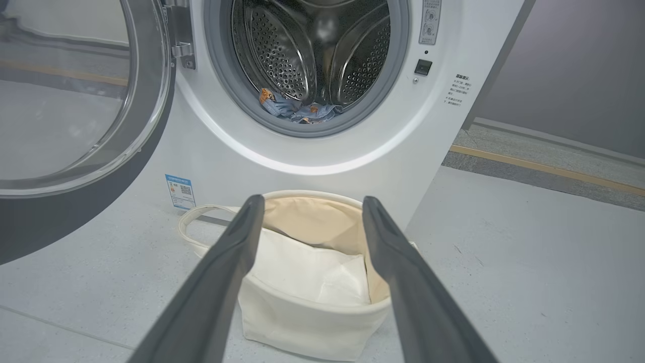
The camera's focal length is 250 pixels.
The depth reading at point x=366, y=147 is 49.5 centimeters.
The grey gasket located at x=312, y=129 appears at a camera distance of 49.3 centimeters.
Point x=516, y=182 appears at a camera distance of 119.2 centimeters.
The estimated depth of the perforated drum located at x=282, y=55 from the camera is 77.4 centimeters.
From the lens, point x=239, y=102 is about 47.8 centimeters away.
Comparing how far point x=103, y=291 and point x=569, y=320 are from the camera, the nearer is point x=103, y=291.
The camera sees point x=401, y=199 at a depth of 53.6 centimeters.
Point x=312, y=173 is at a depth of 53.0 centimeters.
